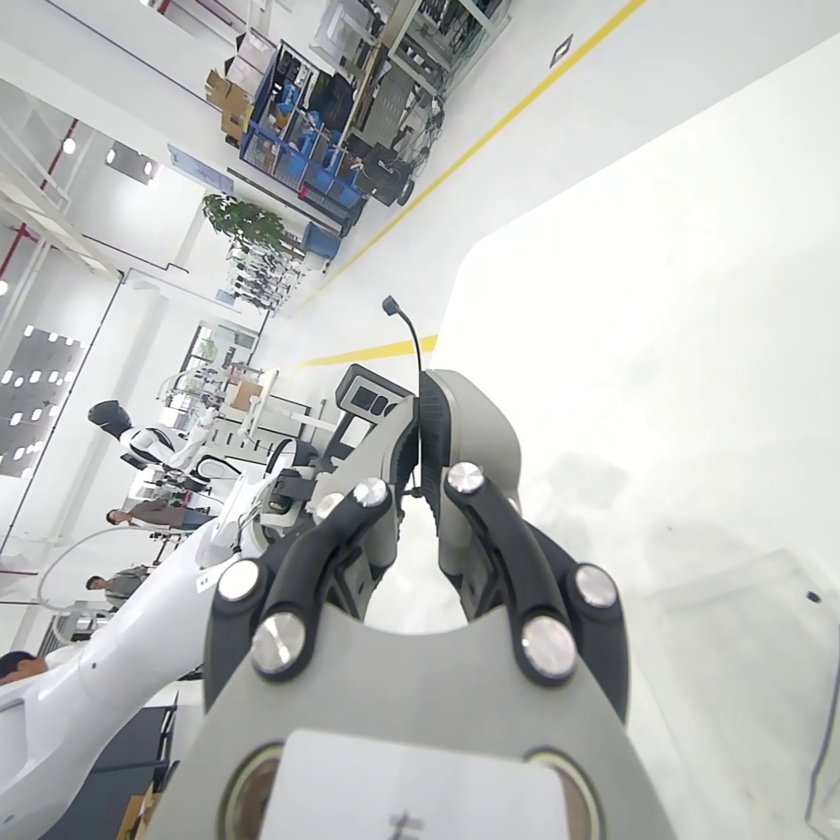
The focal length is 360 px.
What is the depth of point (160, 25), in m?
3.881
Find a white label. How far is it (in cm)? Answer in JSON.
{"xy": [339, 786], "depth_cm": 4.4}
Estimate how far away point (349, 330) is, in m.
3.478
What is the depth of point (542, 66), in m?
2.045
